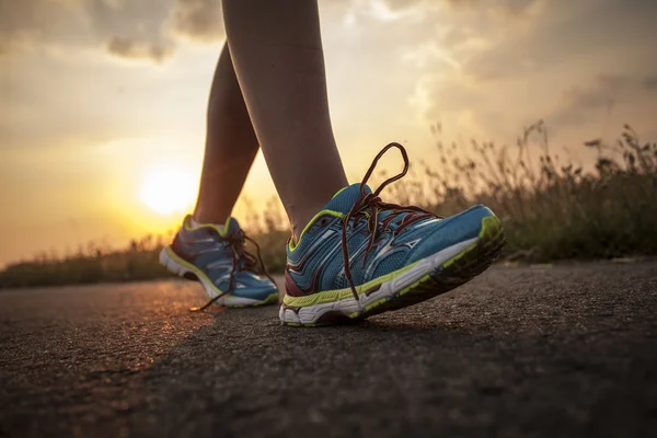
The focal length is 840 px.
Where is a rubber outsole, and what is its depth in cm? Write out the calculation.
Position in the image: (426, 281)
Edge pixels: (281, 323), (503, 244)
Size in the image = sqrt((503 - 281)^2 + (323 - 244)^2) = 236 px
Actual size: about 25.8 cm
Distance from the camera = focal length * actual size / size in the image = 840 * 25.8 / 236 = 91.8 cm
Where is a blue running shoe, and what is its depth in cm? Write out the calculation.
Position in the image: (382, 255)
Edge pixels: (286, 279), (500, 225)
Size in the image = sqrt((500 - 286)^2 + (279 - 225)^2) = 221 px
Actual size: about 26.2 cm
Distance from the camera = focal length * actual size / size in the image = 840 * 26.2 / 221 = 99.6 cm
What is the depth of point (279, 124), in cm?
106.5
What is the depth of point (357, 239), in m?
1.022
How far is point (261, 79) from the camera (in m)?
1.070
